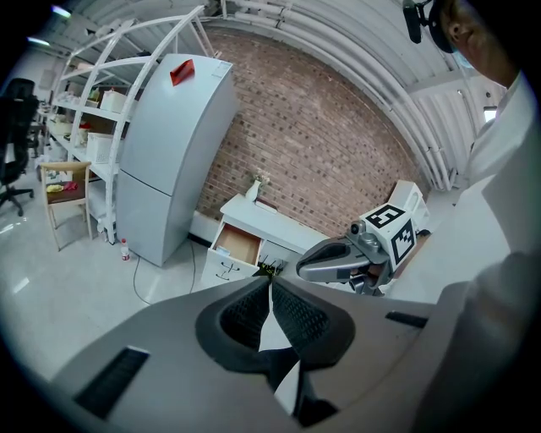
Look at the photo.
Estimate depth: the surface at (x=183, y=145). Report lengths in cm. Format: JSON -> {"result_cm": 63.7}
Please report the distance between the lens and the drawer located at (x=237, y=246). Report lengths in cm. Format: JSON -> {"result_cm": 101.1}
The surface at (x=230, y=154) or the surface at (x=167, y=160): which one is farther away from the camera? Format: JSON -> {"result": "surface at (x=230, y=154)"}
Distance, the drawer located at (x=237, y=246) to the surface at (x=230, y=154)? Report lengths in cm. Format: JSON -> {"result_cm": 100.3}
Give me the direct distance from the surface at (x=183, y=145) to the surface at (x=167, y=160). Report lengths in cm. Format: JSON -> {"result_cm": 14.9}
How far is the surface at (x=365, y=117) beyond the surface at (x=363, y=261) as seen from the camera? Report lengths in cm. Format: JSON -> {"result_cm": 109.3}
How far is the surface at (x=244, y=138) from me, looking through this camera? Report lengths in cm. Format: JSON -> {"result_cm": 126.9}
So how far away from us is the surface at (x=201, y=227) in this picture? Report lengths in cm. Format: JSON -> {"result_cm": 154.0}
